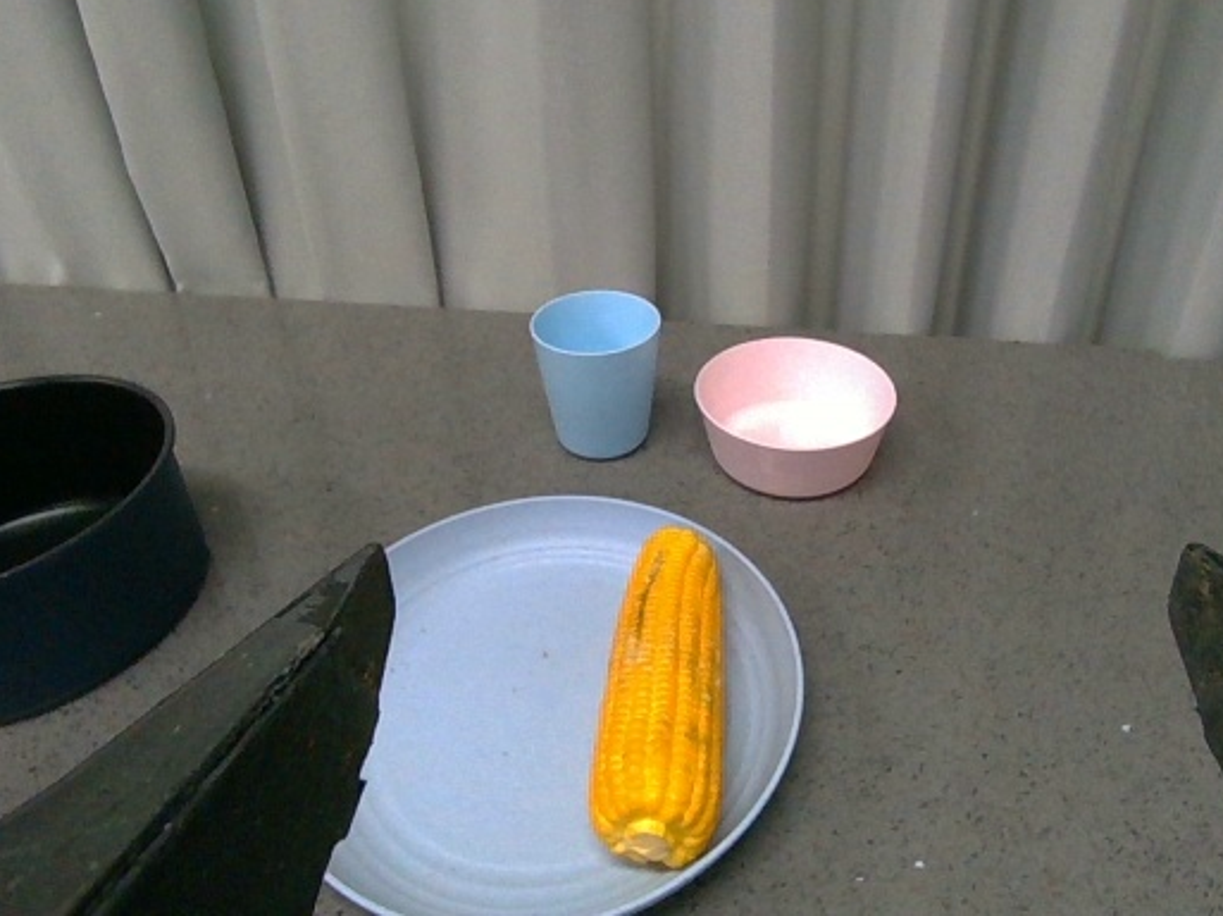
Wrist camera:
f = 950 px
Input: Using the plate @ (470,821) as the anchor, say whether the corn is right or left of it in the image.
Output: Right
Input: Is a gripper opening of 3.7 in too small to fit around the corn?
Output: Nope
